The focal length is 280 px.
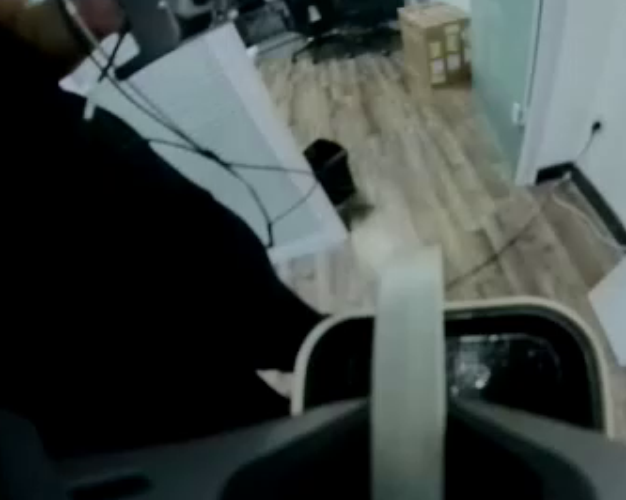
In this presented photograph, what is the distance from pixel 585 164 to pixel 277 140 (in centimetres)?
121.3

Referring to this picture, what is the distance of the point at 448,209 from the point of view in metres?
1.13

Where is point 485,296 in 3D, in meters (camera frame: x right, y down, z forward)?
(0.609, 0.167, 0.875)

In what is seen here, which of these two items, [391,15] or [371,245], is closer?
[371,245]

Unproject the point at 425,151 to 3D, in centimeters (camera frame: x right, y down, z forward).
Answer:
(56.6, -53.2, 136.9)

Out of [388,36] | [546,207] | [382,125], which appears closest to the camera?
[546,207]

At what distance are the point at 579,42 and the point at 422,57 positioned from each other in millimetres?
1250

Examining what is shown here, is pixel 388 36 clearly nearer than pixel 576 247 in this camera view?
No

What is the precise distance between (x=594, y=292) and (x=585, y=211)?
1.431 feet

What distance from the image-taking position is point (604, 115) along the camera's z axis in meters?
0.60

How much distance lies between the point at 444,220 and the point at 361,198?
430mm

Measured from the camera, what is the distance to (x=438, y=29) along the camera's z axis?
1355 mm

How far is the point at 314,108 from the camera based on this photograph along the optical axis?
6.703 ft

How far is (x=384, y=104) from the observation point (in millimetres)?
1747

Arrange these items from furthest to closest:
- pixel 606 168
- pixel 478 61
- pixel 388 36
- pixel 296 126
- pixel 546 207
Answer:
pixel 388 36 → pixel 296 126 → pixel 478 61 → pixel 546 207 → pixel 606 168

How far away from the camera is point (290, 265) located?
1.34 m

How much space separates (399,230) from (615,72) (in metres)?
1.02

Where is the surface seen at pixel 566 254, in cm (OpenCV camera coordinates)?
(94.5, 0.8, 78.8)

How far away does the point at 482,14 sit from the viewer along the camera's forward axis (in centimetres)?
91.3

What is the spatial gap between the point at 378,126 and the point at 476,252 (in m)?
1.04

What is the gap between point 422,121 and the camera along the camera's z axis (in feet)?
4.96

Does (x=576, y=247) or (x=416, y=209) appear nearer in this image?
(x=576, y=247)

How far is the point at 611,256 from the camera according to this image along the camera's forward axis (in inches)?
27.07
